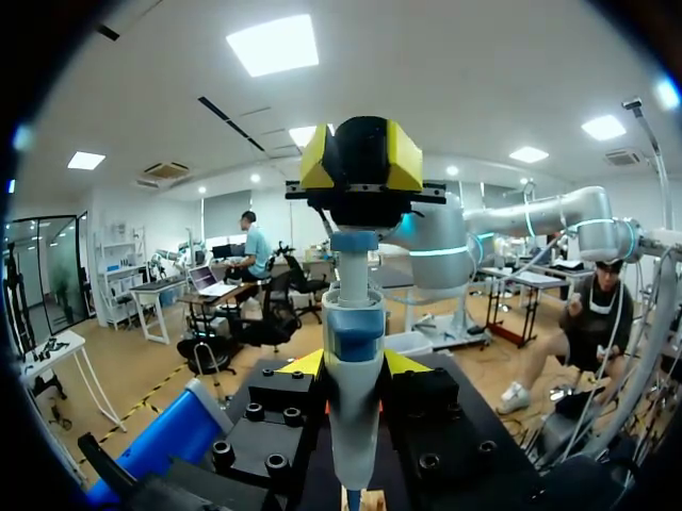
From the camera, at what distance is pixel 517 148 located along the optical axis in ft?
8.789

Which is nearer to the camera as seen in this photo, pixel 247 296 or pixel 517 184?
pixel 247 296

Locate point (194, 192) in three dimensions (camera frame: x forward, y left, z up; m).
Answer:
(4.212, 3.736, 1.758)

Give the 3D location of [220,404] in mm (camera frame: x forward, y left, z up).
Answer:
(1196, 946, -991)

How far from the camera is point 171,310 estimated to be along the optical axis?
3.279m

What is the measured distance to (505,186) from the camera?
5.213 meters

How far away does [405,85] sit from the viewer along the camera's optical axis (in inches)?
63.88

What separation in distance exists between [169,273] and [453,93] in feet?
18.735

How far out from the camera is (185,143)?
206.9 cm

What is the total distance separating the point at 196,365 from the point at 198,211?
5866 millimetres

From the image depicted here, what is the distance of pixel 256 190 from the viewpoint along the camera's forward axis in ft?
16.892

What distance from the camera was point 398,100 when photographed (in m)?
1.930

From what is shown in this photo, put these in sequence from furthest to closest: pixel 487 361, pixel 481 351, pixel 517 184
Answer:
1. pixel 517 184
2. pixel 481 351
3. pixel 487 361

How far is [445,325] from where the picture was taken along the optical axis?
2408 mm

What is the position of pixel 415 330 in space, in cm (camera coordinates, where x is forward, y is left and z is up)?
(237.6, -69.9, -71.6)

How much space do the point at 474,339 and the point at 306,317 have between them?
2.308 meters

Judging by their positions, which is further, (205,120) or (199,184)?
(199,184)

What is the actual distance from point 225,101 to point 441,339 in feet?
10.781

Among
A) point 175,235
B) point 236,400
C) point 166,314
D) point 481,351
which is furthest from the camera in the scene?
point 175,235

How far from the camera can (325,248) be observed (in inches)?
161.16

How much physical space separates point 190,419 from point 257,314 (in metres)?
2.567

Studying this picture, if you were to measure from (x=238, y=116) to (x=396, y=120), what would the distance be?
6.338ft
